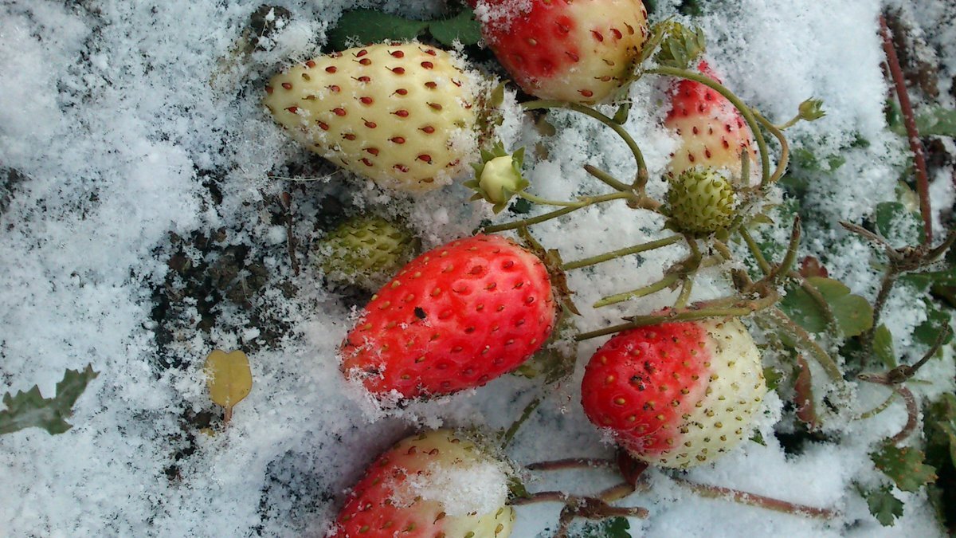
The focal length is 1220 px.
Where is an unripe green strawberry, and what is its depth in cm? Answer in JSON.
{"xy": [383, 112], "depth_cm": 20.4}
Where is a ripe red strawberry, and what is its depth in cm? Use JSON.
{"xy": [452, 320], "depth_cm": 20.0}
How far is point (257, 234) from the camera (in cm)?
22.2
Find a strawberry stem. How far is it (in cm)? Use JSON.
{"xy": [685, 317], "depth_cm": 21.4}
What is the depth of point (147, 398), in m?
0.214
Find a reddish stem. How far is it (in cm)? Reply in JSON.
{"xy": [910, 130], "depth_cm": 25.7}
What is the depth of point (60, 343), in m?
0.208
